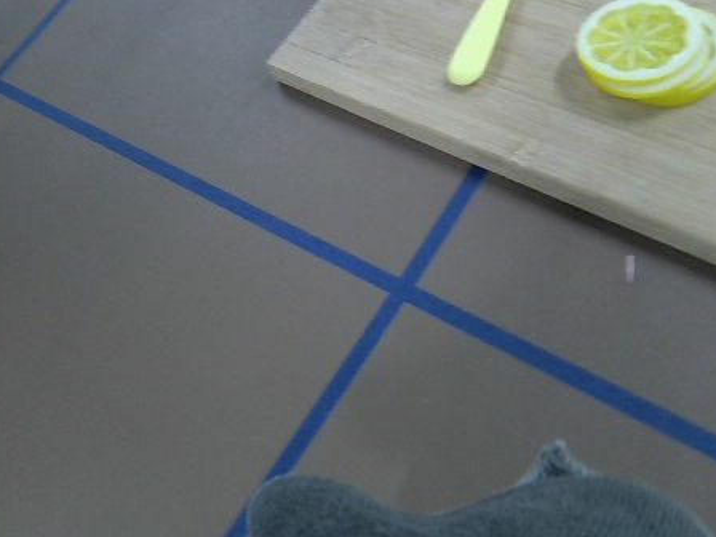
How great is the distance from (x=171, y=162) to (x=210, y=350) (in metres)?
0.14

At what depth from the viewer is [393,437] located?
0.35 metres

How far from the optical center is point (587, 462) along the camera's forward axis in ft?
1.07

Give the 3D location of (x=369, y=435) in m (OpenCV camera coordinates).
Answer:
(0.006, 0.080, 0.358)

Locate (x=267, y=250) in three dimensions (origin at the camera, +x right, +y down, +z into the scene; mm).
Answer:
(-52, -11, 424)

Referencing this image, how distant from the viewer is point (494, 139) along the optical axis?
0.40 metres

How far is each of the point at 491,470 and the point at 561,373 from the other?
0.06 m

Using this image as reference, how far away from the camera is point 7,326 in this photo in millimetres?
454

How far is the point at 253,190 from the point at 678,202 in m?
0.24

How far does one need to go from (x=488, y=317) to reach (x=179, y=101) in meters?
0.27

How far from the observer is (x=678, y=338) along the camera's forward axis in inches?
13.28

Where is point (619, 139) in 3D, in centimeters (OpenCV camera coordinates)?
(13.2, -6.5, 37.4)

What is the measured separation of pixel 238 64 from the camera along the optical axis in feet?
1.65

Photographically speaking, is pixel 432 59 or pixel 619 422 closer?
pixel 619 422

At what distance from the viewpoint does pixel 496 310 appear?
0.37m

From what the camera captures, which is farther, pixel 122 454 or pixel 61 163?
pixel 61 163

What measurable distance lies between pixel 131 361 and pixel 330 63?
21.6 cm

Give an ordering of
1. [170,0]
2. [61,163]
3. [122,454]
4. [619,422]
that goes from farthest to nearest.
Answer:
[170,0]
[61,163]
[122,454]
[619,422]

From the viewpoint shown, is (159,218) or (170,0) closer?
(159,218)

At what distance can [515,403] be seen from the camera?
34.5 centimetres

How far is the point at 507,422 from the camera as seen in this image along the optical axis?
342 millimetres

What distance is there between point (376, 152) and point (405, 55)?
2.47 inches

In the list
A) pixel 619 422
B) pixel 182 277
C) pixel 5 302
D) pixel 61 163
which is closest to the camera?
pixel 619 422
